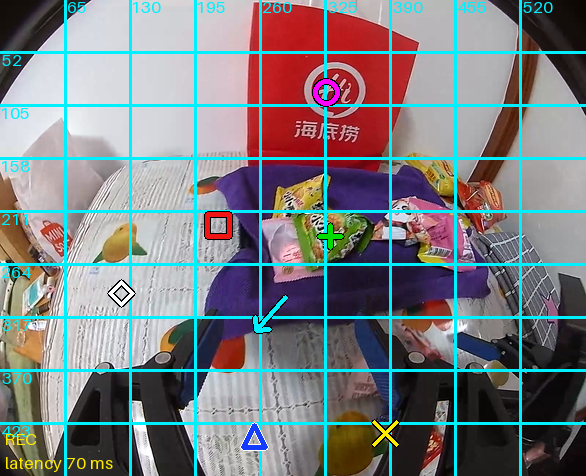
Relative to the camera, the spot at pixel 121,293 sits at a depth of 19.6 cm.
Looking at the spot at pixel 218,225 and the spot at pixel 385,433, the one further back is the spot at pixel 218,225.
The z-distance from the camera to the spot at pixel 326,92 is 23.3 cm.
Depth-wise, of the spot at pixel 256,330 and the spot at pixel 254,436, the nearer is the spot at pixel 254,436.
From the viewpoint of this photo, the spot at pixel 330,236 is 22.2 cm away.
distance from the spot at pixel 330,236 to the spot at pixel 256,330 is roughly 11.5 cm
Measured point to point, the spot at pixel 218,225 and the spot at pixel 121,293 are 14.6 cm apart.
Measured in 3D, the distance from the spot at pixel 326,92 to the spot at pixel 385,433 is 38.6 cm.
